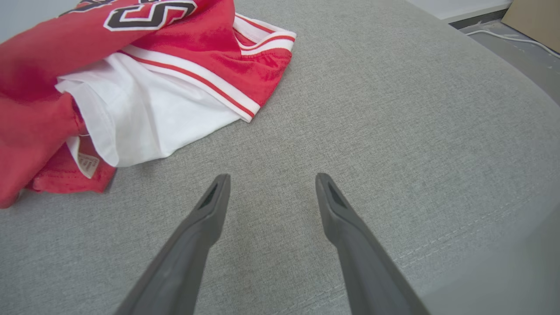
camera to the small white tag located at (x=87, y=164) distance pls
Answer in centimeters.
Around 14.6 centimeters.
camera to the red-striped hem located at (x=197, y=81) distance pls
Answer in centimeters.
Around 16.5 centimeters.
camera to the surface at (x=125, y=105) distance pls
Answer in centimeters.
Around 14.6 centimeters.
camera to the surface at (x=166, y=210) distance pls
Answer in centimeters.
Around 15.3 centimeters.
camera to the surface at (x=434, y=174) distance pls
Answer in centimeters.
Around 15.8 centimeters.
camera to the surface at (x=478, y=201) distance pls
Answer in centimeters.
Around 14.9 centimeters.
